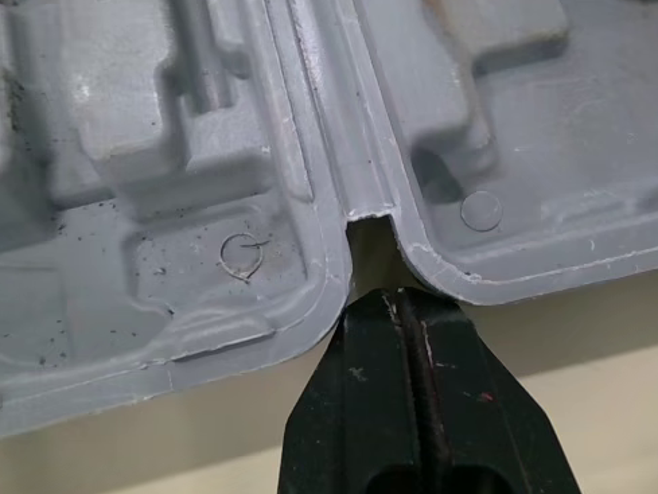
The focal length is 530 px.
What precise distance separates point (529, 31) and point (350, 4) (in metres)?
0.04

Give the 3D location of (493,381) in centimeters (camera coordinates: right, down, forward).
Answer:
(2.1, 1.7, 6.5)

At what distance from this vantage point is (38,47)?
11.7 cm

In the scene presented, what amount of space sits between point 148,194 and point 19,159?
25 mm

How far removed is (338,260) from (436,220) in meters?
0.03

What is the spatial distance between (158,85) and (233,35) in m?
0.02

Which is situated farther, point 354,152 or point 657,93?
point 657,93

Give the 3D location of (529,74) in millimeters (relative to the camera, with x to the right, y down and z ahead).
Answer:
(44, -37, 113)

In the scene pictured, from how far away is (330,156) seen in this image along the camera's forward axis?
0.297 ft

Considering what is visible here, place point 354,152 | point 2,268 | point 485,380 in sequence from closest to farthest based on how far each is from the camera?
point 485,380
point 354,152
point 2,268

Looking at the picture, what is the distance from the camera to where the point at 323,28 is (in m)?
0.10

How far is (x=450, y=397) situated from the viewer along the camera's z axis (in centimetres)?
6.3

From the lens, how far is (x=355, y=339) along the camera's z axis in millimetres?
76

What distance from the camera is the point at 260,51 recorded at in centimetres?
9.8

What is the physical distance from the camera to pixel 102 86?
0.10 meters

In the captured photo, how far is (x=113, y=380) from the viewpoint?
8.4 cm

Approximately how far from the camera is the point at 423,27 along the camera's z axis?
9.8 centimetres

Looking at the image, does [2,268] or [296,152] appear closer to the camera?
[296,152]

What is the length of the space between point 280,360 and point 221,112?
0.165 ft

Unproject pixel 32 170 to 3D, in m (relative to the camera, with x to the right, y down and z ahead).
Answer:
(-0.059, -0.015, 0.106)

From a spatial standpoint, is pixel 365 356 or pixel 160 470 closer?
pixel 365 356

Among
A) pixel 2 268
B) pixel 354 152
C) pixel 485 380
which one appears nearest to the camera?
pixel 485 380

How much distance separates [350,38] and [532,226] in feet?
0.17
